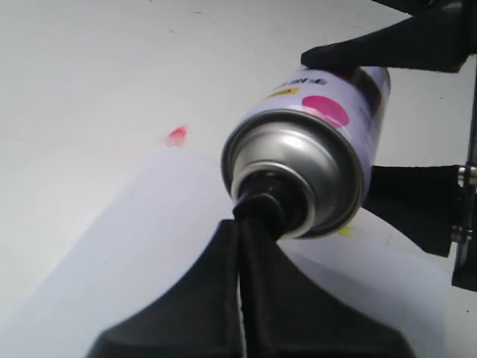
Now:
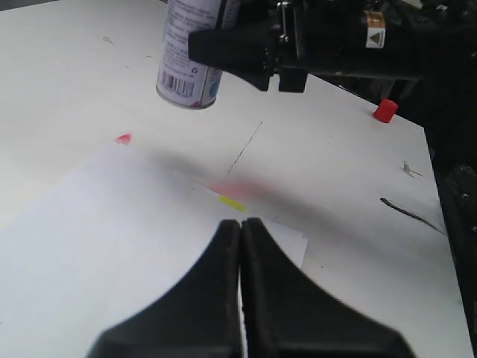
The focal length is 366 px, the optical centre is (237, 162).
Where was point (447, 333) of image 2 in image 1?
out of view
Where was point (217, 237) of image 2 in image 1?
on the gripper
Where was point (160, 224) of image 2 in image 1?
hidden
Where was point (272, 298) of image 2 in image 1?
on the gripper
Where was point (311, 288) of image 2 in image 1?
on the gripper
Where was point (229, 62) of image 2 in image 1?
moved
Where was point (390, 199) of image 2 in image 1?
out of view
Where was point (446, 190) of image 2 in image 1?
out of view
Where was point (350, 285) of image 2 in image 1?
out of view
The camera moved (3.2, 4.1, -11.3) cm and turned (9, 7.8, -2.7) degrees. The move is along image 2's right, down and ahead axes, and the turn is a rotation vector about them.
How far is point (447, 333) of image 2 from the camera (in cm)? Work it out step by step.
In image 1: out of view, so can't triangulate
Depth by eye ≈ 35.4 cm
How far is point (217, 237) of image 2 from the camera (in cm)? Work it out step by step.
In image 1: it moves with the camera, so can't triangulate
Depth by eye ≈ 10.1 cm
